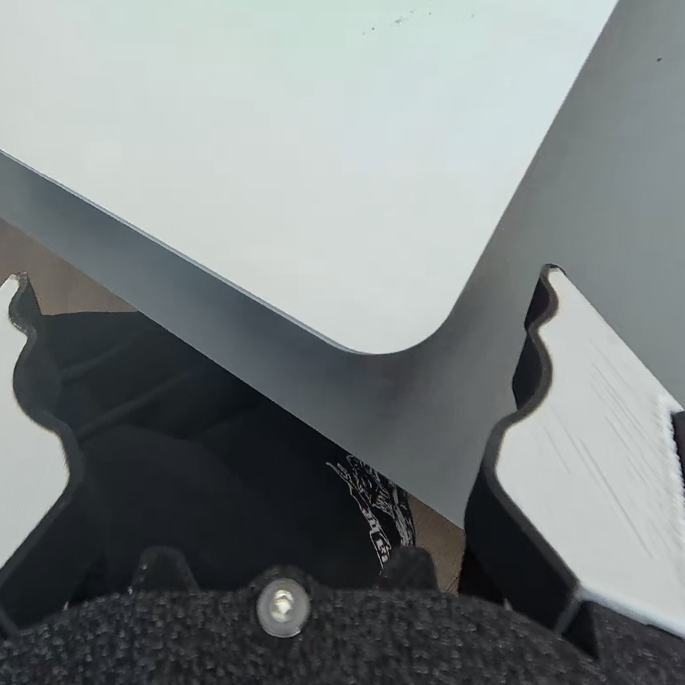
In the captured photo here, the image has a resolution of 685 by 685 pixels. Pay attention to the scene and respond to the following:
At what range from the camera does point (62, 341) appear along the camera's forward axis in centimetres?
23.3

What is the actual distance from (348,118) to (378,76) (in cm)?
1.2

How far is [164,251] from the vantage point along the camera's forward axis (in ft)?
0.684

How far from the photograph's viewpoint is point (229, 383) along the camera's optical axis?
0.216m

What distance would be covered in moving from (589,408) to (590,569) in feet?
0.101

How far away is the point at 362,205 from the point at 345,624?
9.2cm

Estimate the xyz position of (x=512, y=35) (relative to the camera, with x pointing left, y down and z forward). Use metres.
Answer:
(-0.035, -0.065, 0.100)

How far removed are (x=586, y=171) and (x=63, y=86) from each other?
0.557ft

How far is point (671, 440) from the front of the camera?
8.5 cm

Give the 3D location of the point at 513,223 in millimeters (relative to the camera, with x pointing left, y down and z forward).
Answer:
(-54, -39, 158)

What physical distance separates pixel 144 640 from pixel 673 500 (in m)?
0.072

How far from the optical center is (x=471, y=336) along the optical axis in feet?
0.560

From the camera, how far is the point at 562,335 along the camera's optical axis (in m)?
0.105

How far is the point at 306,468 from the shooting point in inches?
7.75

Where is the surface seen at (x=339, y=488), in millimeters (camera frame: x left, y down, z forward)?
(3, 56, 194)

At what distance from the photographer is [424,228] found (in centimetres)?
11.5

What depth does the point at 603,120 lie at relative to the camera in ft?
0.471
